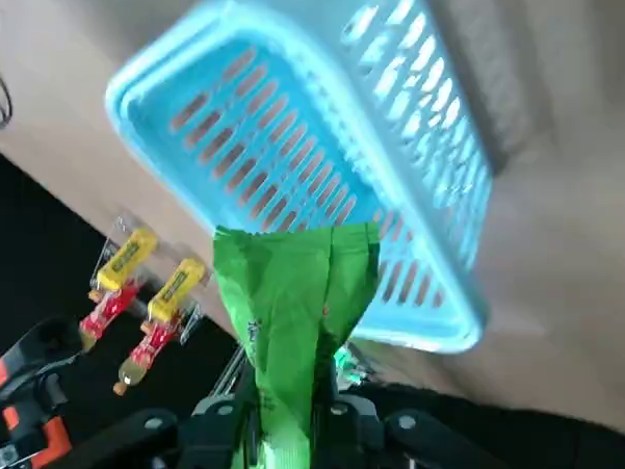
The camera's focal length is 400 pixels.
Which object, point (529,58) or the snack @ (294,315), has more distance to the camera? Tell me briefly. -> That would be point (529,58).
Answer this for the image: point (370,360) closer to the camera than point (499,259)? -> no
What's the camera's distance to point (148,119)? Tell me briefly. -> That's 31.4 centimeters.
